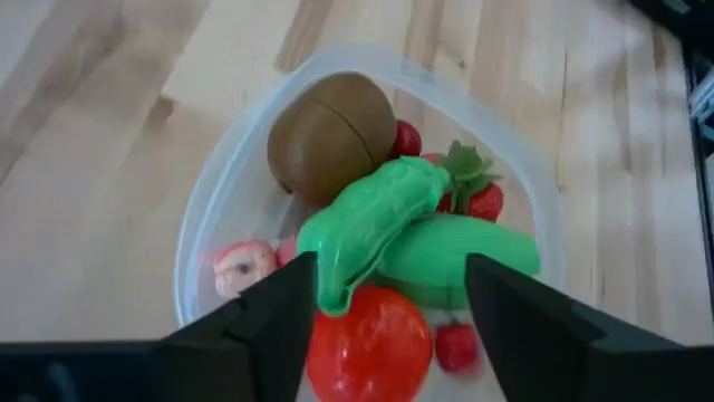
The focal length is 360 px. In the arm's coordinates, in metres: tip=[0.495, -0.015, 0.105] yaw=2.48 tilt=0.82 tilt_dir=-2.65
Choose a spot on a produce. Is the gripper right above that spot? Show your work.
Produce: at (368, 218)
Where the gripper would land: (369, 278)
Gap right in the image ≈ -0.001 m
Gap up in the image ≈ 0.021 m
Image right, in the arm's axes = (cos(yaw), sin(yaw)) = (cos(2.48), sin(2.48)) = (-0.789, 0.614)
Image up, in the arm's axes = (-sin(yaw), cos(yaw)) = (-0.614, -0.789)
Move = gap right × image right + gap up × image up = -0.001 × (-0.789, 0.614) + 0.021 × (-0.614, -0.789) = (-0.012, -0.017) m
New position = tip + move = (0.495, -0.015) + (-0.012, -0.017) = (0.483, -0.032) m
Length of the move = √((-0.012)² + (-0.017)²) = 0.021 m
Lined up (within 0.02 m)? 0.021 ≥ 0.02, so no
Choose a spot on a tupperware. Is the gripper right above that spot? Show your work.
Tupperware: at (223, 191)
Where the gripper would land: (369, 278)
Gap right in the image ≈ -0.050 m
Gap up in the image ≈ 0.047 m
Image right, in the arm's axes = (cos(yaw), sin(yaw)) = (cos(2.48), sin(2.48)) = (-0.789, 0.614)
Image up, in the arm's axes = (-sin(yaw), cos(yaw)) = (-0.614, -0.789)
Move = gap right × image right + gap up × image up = -0.050 × (-0.789, 0.614) + 0.047 × (-0.614, -0.789) = (0.011, -0.068) m
New position = tip + move = (0.495, -0.015) + (0.011, -0.068) = (0.506, -0.083) m
Length of the move = √(0.011² + (-0.068)²) = 0.069 m
Lined up (within 0.02 m)? 0.069 ≥ 0.02, so no
